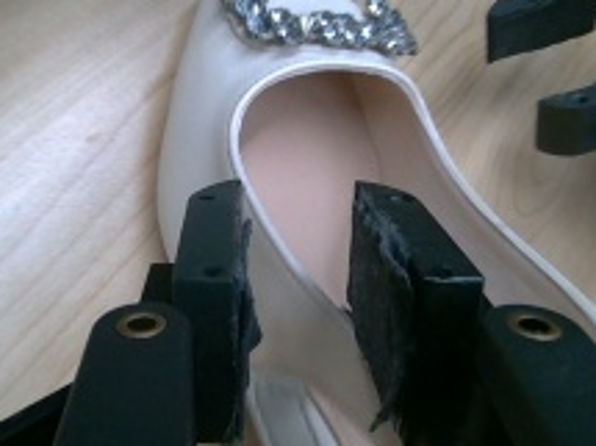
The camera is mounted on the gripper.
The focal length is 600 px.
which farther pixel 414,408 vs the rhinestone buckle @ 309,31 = rhinestone buckle @ 309,31
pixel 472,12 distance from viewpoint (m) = 0.28
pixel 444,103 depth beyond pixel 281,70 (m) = 0.10
